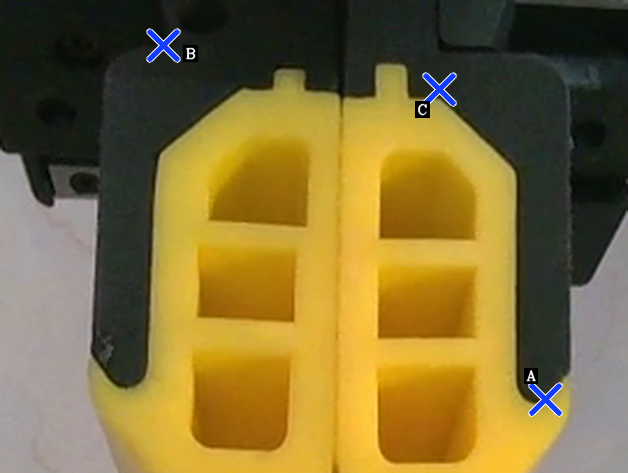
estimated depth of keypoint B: 123 mm
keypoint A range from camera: 94 mm
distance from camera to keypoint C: 104 mm
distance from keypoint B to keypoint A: 67 mm
